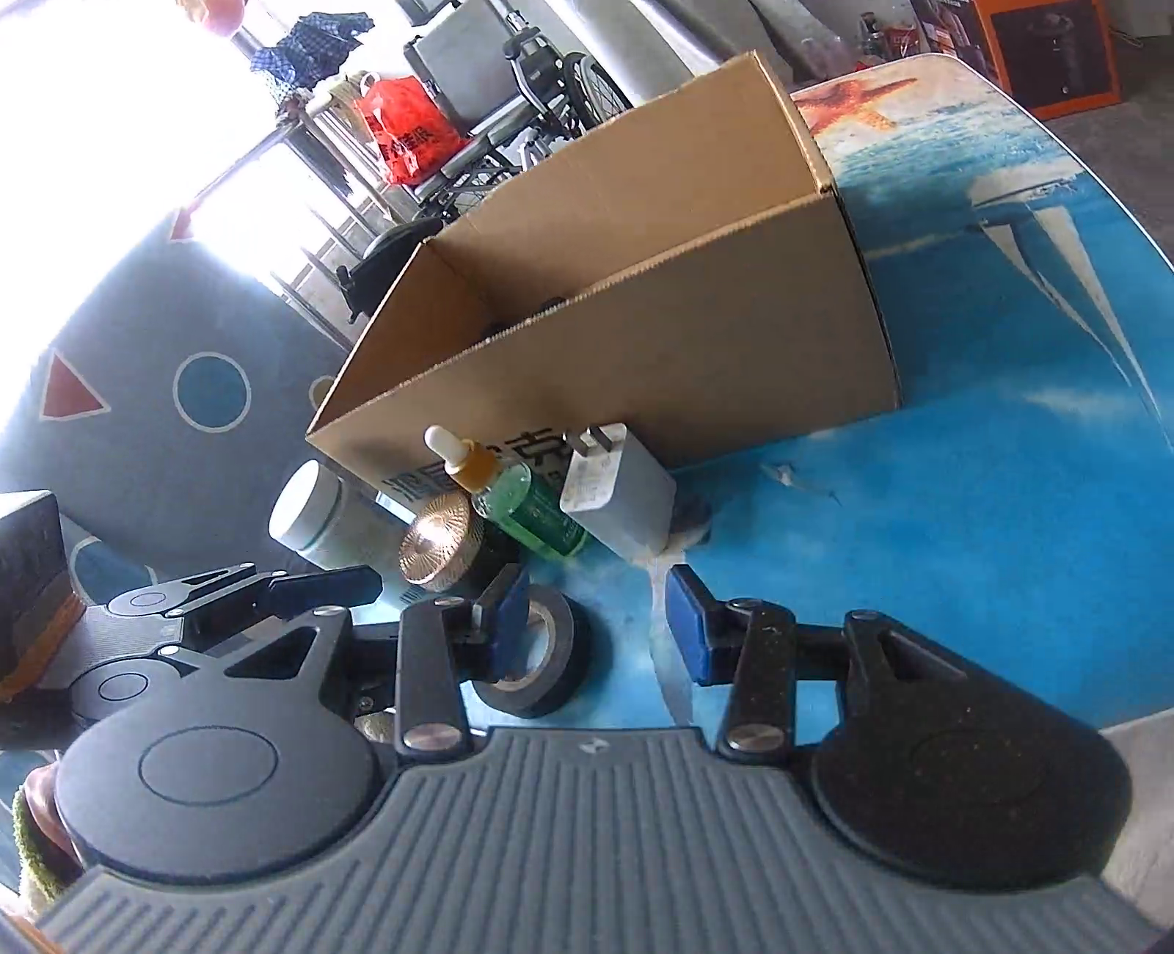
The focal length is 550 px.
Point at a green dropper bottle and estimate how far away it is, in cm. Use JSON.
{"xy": [511, 494], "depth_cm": 25.7}
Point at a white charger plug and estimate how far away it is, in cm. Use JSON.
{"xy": [617, 492], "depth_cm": 23.0}
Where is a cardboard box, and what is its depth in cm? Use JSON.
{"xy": [715, 323], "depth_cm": 19.7}
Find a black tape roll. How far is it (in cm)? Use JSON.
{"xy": [527, 697], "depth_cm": 23.4}
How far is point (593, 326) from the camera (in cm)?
20.6
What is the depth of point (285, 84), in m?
1.147
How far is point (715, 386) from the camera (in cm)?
22.4
